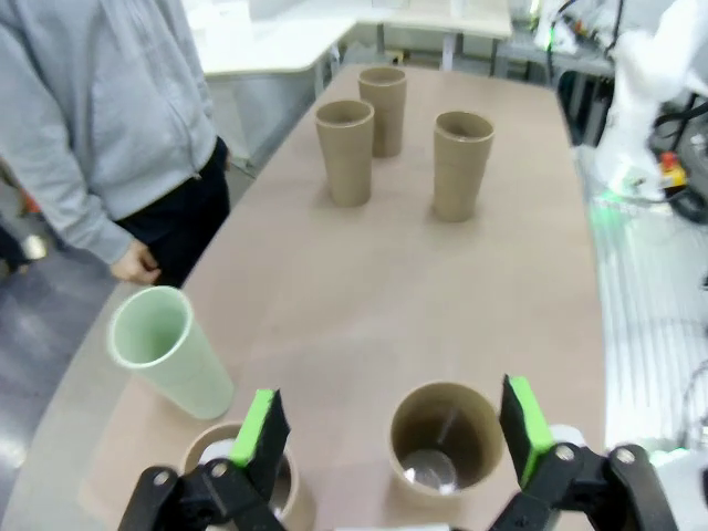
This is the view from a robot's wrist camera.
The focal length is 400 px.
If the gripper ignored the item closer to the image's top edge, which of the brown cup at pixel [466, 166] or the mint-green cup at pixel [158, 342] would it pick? the mint-green cup
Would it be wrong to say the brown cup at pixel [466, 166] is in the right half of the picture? no
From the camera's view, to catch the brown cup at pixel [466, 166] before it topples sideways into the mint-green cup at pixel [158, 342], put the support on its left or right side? left
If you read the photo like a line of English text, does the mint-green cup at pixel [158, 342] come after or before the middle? before
